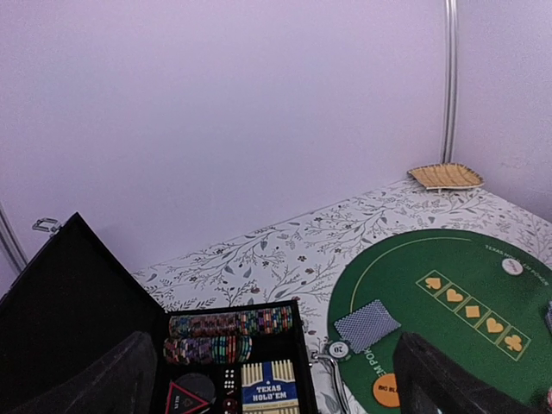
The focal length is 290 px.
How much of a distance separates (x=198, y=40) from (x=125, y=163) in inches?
10.04

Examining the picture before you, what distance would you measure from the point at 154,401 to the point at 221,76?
52.5 cm

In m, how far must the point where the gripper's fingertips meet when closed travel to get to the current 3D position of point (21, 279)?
0.284

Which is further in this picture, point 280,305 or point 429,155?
point 429,155

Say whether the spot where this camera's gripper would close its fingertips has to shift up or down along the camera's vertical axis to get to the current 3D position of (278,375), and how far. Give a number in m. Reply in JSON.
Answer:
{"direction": "down", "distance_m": 0.159}

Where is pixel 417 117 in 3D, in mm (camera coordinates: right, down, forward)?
(419, -248, 759)

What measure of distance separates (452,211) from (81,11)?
88.5 cm

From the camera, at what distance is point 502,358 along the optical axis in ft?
0.944

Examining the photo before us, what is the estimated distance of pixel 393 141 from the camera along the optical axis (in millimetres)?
748

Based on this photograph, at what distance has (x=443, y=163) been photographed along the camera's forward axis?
87.7 centimetres

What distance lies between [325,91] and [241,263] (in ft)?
1.321

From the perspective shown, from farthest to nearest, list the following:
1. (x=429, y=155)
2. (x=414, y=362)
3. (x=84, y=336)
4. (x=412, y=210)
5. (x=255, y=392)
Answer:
(x=429, y=155) → (x=412, y=210) → (x=255, y=392) → (x=84, y=336) → (x=414, y=362)

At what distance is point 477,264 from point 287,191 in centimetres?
43.4

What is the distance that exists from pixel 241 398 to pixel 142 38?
55.7 centimetres

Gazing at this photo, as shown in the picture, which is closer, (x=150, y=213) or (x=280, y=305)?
(x=280, y=305)

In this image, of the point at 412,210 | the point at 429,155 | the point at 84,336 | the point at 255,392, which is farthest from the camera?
the point at 429,155

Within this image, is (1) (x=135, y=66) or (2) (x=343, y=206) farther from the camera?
(2) (x=343, y=206)

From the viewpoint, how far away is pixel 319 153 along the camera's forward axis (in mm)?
658

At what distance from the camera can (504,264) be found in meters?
0.444

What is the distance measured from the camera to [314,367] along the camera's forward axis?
0.348 meters

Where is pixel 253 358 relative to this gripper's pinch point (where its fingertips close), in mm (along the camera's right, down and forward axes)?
(-27, 151, 254)

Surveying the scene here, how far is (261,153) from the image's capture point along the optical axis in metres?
0.595

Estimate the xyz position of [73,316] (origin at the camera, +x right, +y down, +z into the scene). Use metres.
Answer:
(-0.222, 0.126, 0.258)

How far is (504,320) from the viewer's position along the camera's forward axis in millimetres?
341

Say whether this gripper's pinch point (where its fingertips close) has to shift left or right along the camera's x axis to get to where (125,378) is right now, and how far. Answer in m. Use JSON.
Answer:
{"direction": "left", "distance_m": 0.046}

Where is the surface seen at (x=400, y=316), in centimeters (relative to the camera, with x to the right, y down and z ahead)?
(19.5, 17.4, 40.0)

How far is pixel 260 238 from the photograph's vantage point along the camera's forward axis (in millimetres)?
634
